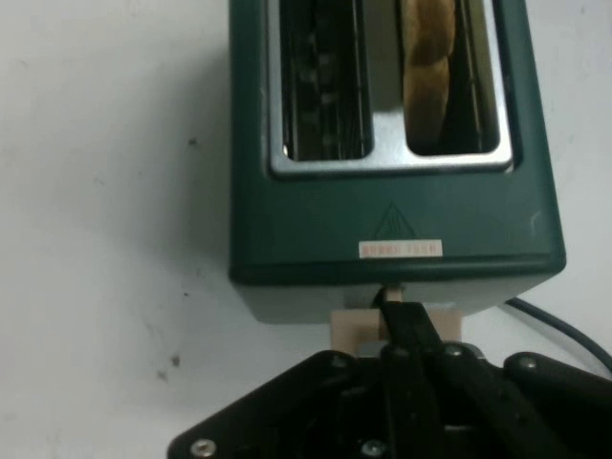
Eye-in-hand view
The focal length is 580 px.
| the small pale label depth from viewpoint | 21.2 centimeters. |
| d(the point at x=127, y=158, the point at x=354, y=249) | 23.5 centimeters. |
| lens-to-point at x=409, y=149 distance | 24.1 centimeters. |
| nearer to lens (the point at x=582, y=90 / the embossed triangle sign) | The embossed triangle sign. |
